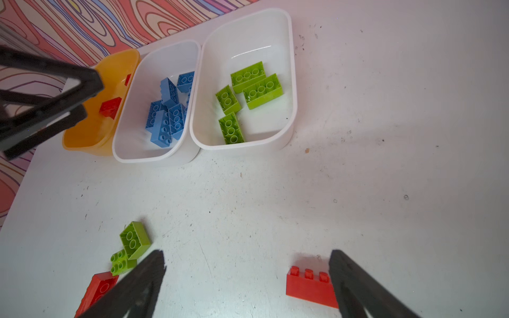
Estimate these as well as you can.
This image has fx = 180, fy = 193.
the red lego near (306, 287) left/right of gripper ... right
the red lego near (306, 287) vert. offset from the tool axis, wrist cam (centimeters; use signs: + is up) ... -11.6
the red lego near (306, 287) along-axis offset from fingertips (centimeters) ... 5.0
